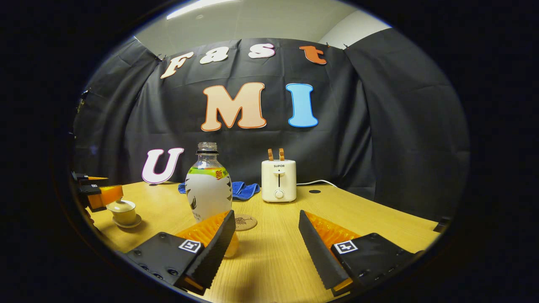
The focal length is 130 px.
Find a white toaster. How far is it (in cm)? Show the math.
Position in the image: (278, 185)
Edges: (261, 181), (296, 180)
Span in pixels = √((296 - 261)² + (181 - 180)²) = 35 px
True span ≈ 12.8 cm
Distance from the camera = focal length × true span / span in pixels = 130 × 12.8 / 35 = 47.5 cm
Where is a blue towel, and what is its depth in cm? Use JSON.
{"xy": [244, 192], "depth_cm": 55.1}
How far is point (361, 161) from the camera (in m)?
0.72
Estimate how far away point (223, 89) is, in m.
0.68
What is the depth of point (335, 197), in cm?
49.1
